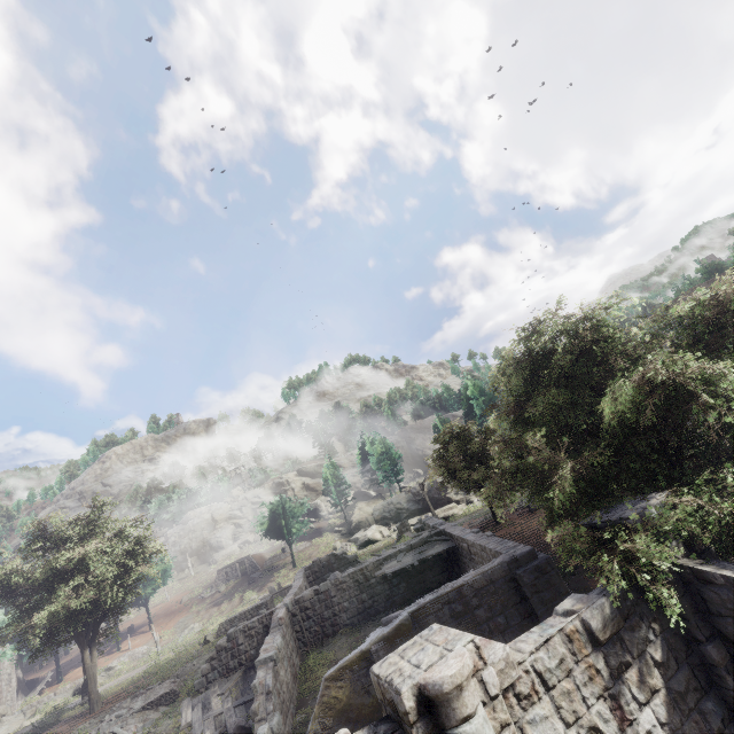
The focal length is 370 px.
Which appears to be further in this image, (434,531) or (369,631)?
(434,531)

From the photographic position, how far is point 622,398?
6.97 m

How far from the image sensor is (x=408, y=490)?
4981 centimetres

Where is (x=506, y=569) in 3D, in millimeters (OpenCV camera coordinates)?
(4378, 6360, 11531)

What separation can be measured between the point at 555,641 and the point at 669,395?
20.8 ft

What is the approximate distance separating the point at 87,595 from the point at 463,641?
71.2 feet

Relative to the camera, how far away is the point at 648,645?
5953mm

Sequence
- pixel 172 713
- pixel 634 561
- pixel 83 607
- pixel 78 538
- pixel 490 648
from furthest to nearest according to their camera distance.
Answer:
pixel 78 538, pixel 83 607, pixel 172 713, pixel 634 561, pixel 490 648

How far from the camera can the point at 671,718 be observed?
555 cm

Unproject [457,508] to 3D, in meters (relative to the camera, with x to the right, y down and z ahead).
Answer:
(10.39, 16.34, 42.34)

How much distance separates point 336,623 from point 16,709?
148ft

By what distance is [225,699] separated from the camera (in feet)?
52.7

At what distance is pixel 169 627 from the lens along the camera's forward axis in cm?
4506

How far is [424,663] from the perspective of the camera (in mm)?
4977

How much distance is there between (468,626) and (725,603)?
7.05 m

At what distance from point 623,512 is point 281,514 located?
154 feet

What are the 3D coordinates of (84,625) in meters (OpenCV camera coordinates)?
(-16.55, 15.14, 21.48)

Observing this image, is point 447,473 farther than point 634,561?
Yes

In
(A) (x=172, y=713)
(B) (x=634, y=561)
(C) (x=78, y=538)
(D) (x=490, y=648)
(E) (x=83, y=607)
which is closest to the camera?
(D) (x=490, y=648)

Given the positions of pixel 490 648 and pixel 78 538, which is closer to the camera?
pixel 490 648

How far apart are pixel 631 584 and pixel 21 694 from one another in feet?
204

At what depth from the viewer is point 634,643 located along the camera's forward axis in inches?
232

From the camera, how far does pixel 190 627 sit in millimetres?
37375
